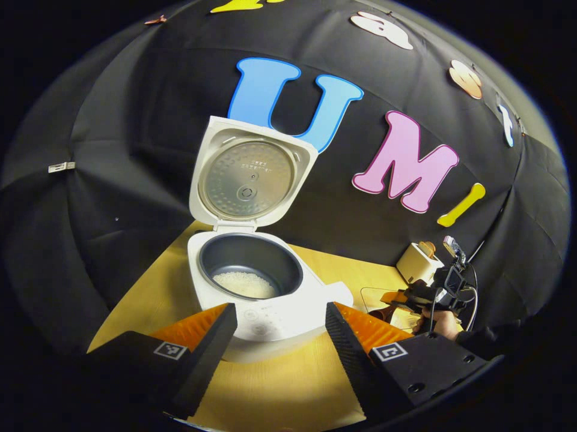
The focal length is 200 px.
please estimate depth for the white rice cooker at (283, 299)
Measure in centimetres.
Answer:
23.3
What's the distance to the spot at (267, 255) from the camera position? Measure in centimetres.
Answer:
44.3
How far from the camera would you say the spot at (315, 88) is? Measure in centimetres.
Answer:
38.0
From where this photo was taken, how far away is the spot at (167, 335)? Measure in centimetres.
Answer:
7.4
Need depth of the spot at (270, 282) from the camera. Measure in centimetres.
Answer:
44.4
